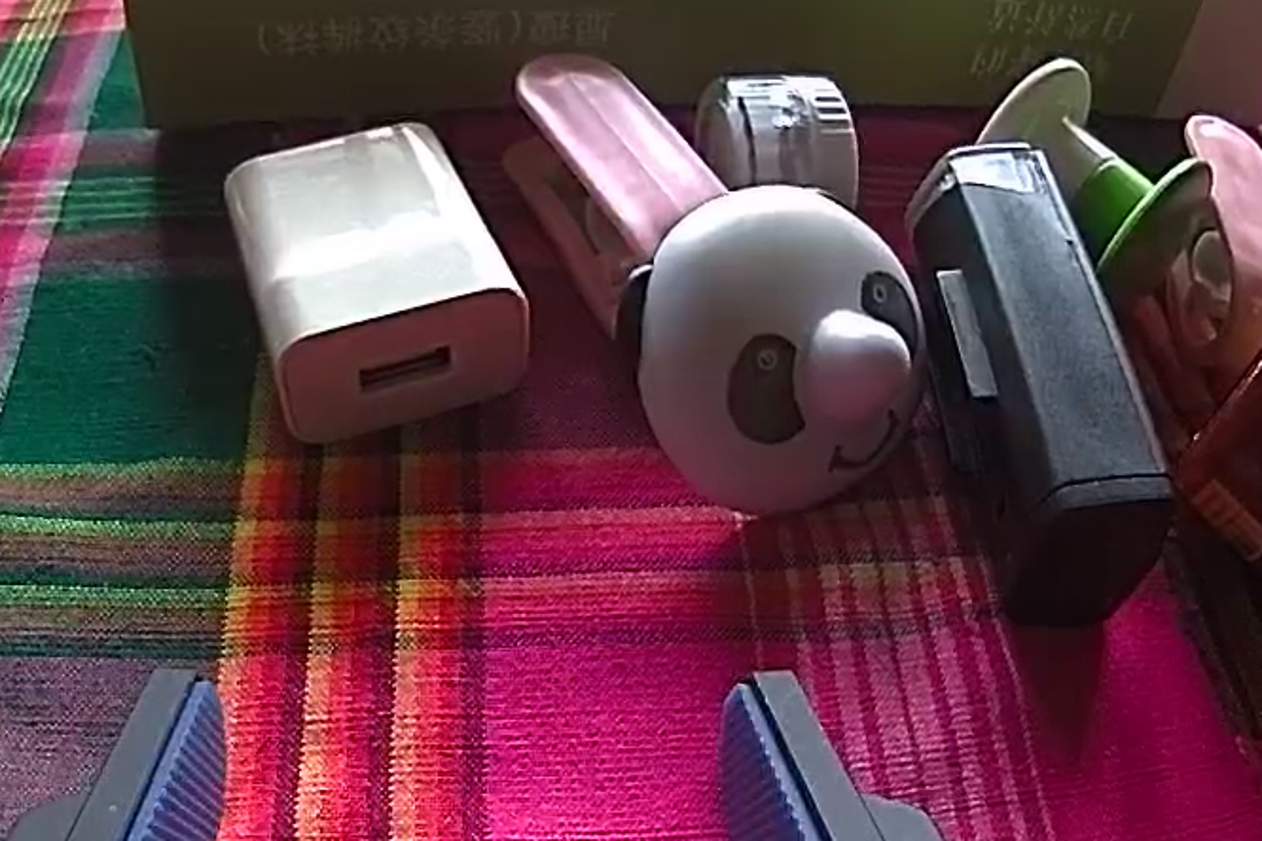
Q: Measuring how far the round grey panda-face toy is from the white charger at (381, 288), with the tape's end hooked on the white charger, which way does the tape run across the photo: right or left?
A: Right
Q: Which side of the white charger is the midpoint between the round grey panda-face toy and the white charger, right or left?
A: Right
